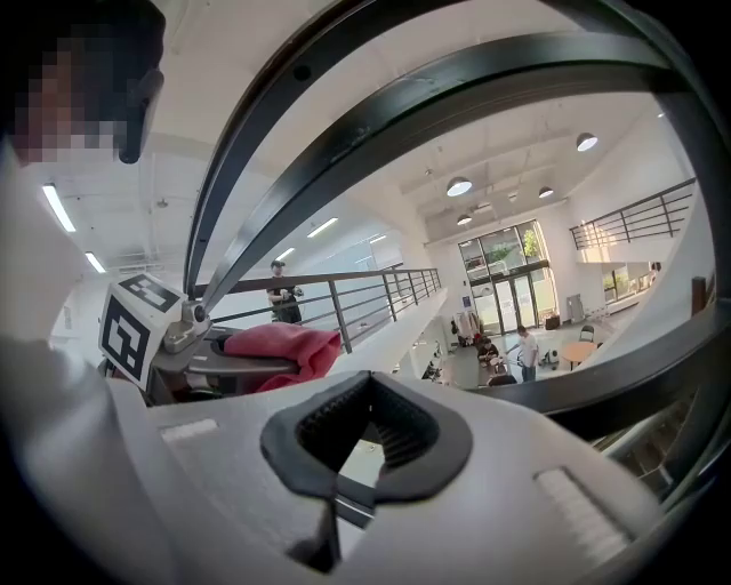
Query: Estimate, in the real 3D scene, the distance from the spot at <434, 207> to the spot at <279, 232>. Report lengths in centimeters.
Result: Around 657.2 centimeters, point to point.
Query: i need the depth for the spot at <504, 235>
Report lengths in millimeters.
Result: It's about 5524 millimeters away.
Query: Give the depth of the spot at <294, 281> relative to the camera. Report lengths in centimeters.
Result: I'd estimate 136.6 centimeters.
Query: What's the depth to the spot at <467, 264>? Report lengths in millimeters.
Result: 6356 millimeters or so.
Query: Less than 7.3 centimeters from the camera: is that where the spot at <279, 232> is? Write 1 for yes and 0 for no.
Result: 0
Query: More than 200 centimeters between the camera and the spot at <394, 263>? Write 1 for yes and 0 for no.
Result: 1
